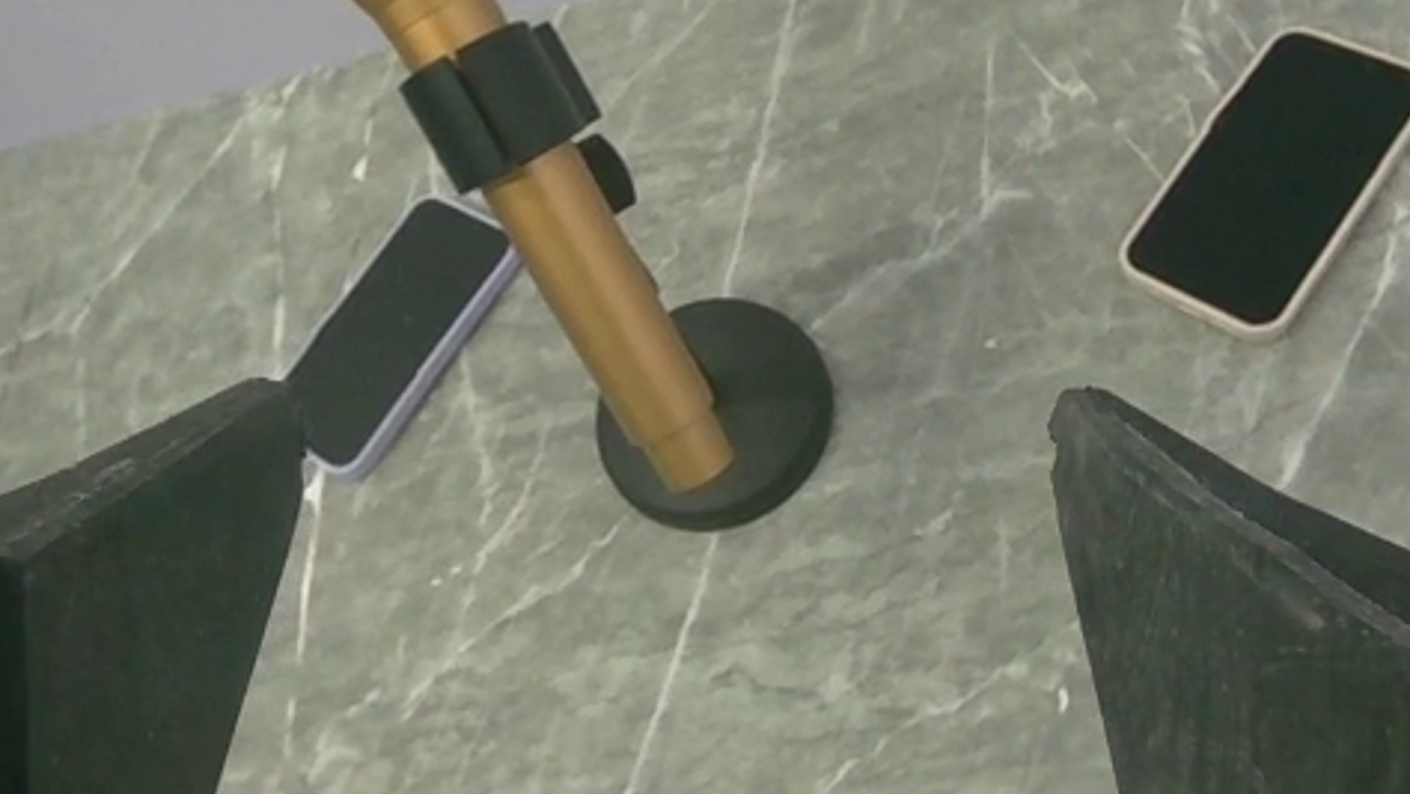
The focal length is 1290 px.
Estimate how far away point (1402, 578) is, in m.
0.088
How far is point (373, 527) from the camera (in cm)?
61.6
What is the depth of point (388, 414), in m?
0.636
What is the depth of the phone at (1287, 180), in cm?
55.3
